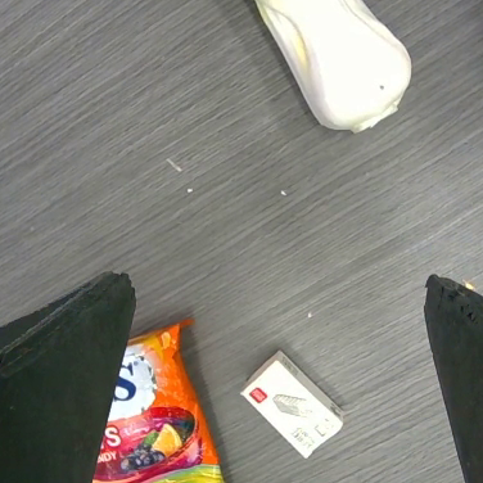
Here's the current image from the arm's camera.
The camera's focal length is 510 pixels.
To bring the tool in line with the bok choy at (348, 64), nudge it right.
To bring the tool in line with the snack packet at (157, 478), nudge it left.
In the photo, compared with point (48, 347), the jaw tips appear higher.
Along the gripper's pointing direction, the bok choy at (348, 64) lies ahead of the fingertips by 4.8 in.
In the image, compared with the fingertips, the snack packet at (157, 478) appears lower.
